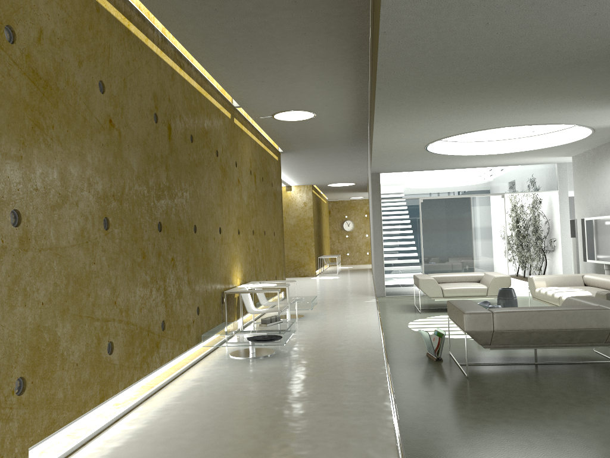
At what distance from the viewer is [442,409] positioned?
3.84 m

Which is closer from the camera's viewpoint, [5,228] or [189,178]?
[5,228]

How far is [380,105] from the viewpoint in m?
5.73

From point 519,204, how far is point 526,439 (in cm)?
1052

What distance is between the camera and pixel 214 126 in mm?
6756

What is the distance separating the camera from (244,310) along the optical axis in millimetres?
7940

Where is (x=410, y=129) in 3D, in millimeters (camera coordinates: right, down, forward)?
(1419, -1331, 7090)

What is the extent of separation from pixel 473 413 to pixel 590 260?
6634mm

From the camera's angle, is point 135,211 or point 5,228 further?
point 135,211

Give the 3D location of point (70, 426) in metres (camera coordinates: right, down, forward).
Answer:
(-1.48, 1.24, 3.34)

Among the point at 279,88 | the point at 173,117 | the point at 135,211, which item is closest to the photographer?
the point at 135,211

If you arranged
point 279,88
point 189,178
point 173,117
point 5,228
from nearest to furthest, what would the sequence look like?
point 5,228 < point 173,117 < point 189,178 < point 279,88

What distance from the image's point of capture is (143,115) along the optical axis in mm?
4575

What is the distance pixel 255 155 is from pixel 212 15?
183 inches

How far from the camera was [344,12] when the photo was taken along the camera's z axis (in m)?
4.75

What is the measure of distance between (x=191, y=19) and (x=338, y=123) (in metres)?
4.78

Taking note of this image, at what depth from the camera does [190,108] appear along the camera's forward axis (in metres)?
5.85

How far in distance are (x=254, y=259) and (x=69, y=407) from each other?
5.57 m

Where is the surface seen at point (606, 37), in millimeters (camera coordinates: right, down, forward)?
(2277, -1444, 3995)

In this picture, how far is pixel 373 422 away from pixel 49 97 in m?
2.96

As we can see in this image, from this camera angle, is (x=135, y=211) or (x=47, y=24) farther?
(x=135, y=211)

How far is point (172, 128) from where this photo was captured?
5268 mm

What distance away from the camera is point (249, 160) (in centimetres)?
879
